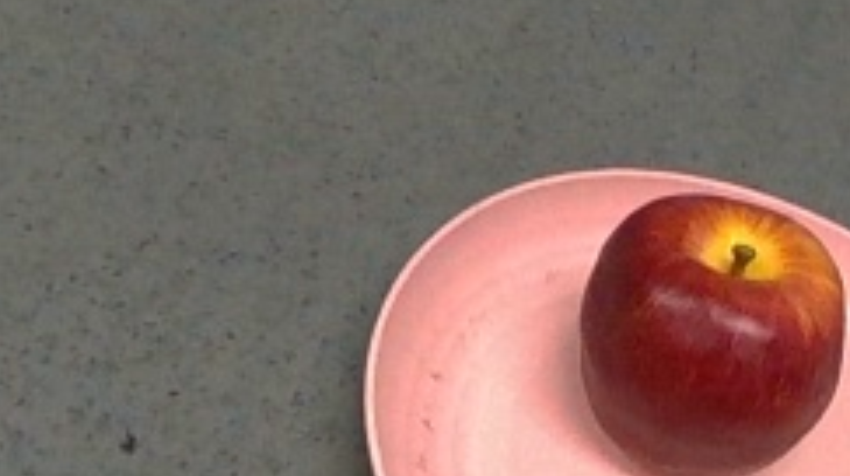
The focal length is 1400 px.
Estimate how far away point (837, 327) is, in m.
0.386
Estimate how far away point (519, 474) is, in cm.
40.7
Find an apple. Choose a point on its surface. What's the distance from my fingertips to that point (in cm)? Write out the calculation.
Where the fingertips would meet: at (549, 344), depth ≈ 10.2 cm
Apple: at (715, 295), depth ≈ 38.2 cm
Ahead = object depth - fingertip depth = 38.2 - 10.2 = 28.0 cm
Right of the fingertips ≈ 7.4 cm
Down from the fingertips ≈ 3.8 cm
Total distance = sqrt(ahead^2 + right^2 + down^2) = sqrt(28.0^2 + 7.4^2 + 3.8^2) = 29.2 cm
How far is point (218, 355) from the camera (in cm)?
42.7
